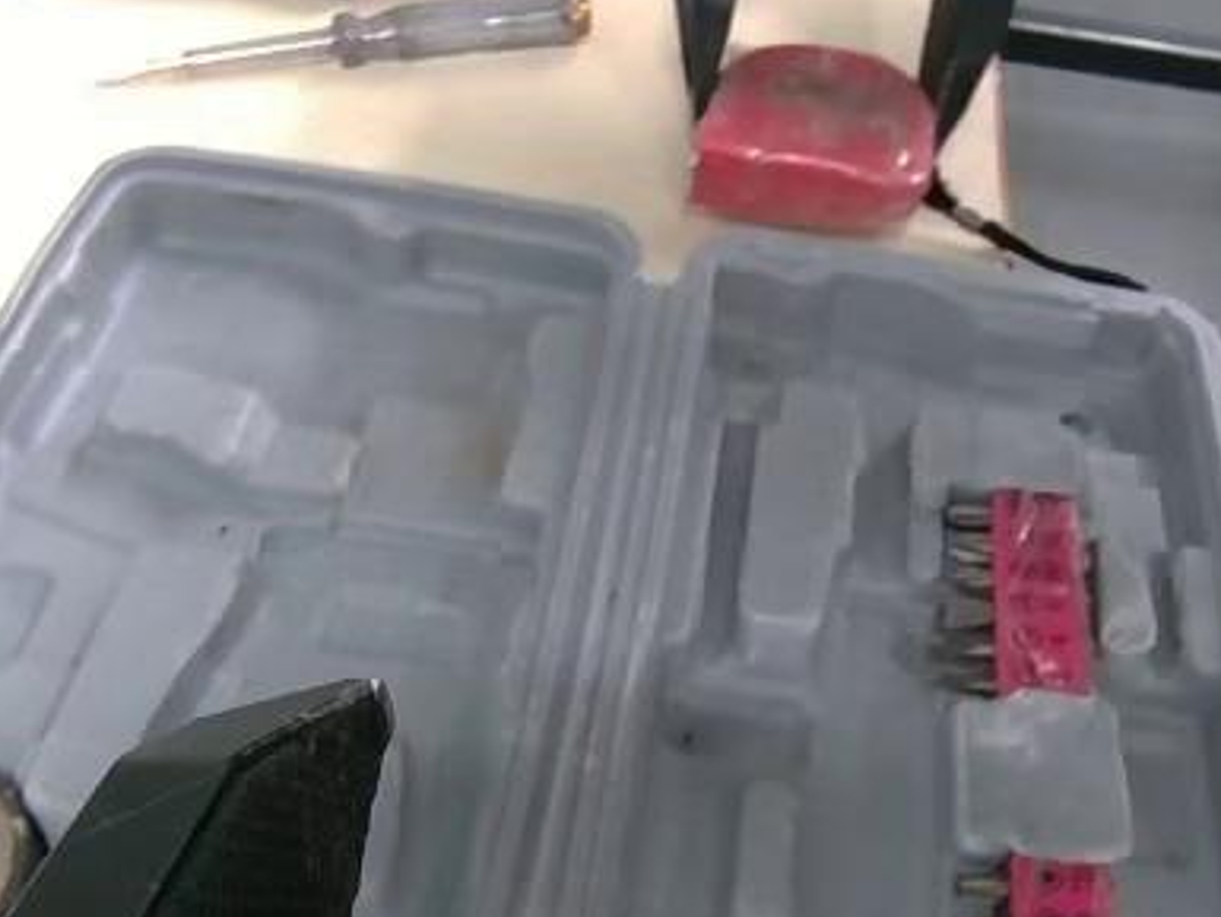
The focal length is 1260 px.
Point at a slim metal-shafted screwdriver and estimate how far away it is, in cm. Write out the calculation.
Position in the image: (531, 17)
Opposite edges: (183, 51), (587, 13)
Size in the image = √((587 - 183)² + (51 - 13)²) = 406 px
Physical size ≈ 10.7 cm
Distance = focal length · physical size / size in the image = 1260 · 10.7 / 406 = 33.2 cm
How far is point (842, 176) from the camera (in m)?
0.30
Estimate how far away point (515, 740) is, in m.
0.20
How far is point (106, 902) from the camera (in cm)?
6.3
